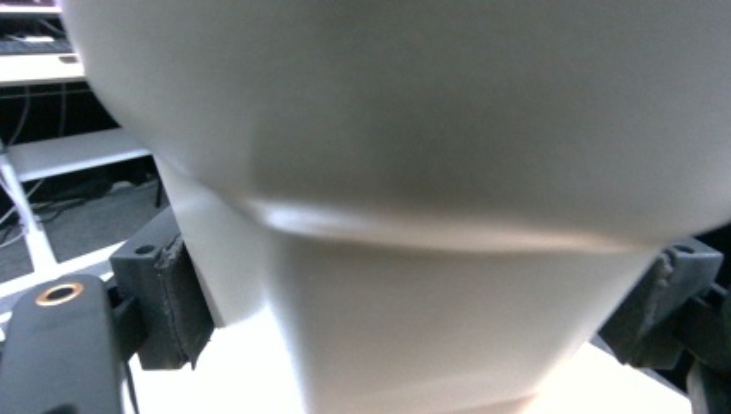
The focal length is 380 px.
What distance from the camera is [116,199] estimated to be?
73.73 inches

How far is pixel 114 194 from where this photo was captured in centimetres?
190.8

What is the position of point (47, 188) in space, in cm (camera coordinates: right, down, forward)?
(-143.1, -8.3, 166.7)

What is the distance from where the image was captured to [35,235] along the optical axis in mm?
1488

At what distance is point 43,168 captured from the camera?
146.5cm

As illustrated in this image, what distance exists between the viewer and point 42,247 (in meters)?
1.452

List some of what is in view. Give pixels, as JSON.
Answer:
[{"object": "tumbler", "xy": [414, 214]}]

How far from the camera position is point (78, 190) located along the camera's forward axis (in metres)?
1.771

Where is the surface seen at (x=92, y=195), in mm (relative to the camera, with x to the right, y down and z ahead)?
(-1348, -57, 1830)

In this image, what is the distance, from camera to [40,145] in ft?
4.916

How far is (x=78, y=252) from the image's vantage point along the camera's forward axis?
1.512m
